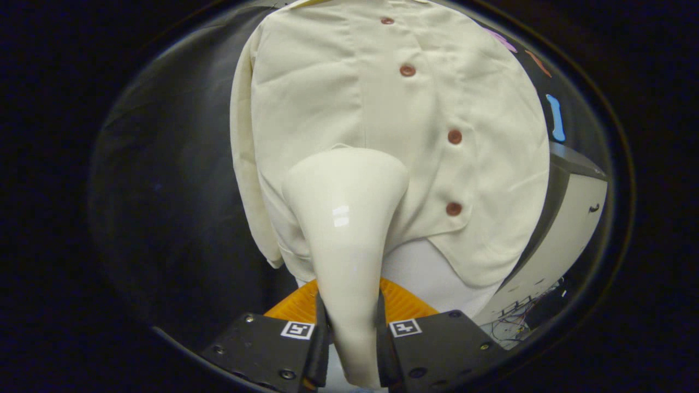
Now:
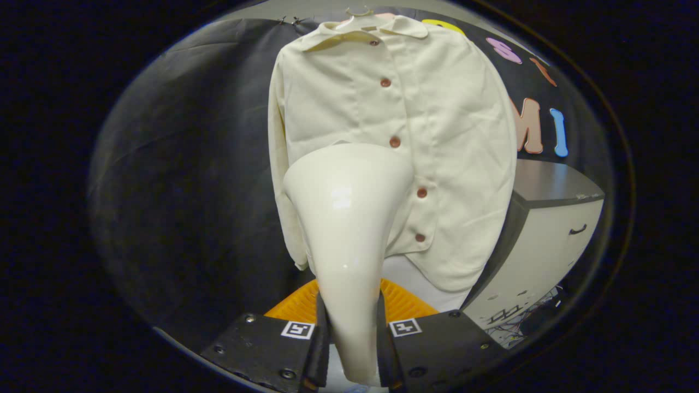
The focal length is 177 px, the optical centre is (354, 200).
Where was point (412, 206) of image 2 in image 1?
[441, 157]
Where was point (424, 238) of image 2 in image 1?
[459, 209]
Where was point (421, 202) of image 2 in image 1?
[455, 151]
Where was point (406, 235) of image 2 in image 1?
[431, 206]
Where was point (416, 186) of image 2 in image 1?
[446, 127]
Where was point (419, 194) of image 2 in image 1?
[451, 139]
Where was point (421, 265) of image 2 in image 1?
[450, 253]
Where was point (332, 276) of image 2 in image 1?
moved
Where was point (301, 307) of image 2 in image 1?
on the gripper
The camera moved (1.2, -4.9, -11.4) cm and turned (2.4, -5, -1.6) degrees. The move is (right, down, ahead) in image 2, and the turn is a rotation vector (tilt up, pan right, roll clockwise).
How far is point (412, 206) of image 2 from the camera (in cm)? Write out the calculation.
Match in image 1: (441, 157)
Lens distortion: too large to triangulate
Estimated depth ≈ 25.7 cm
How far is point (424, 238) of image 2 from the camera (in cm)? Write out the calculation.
Match in image 1: (459, 209)
Lens distortion: too large to triangulate
Estimated depth ≈ 27.1 cm
